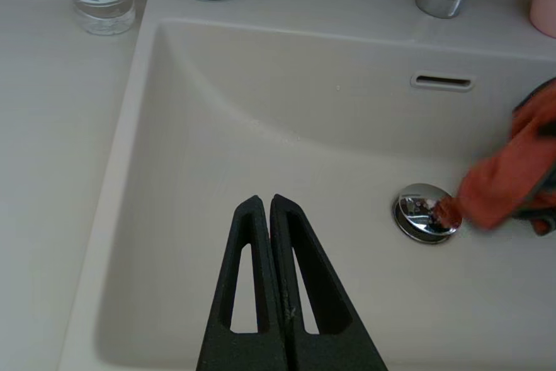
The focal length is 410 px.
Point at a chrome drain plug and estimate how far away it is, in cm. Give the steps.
Location: (427, 217)
Edge pixels: (399, 194), (453, 233)
Size in pixels = sqrt((453 - 399)**2 + (233 - 194)**2) = 67 px
Actual size ~ 6.8 cm
Distance = focal length * actual size / size in pixels = 410 * 6.8 / 67 = 41.6 cm
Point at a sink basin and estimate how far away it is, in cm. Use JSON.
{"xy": [323, 117], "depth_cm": 44.4}
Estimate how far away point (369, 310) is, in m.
0.38
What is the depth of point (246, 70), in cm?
41.0
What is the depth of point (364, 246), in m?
0.41
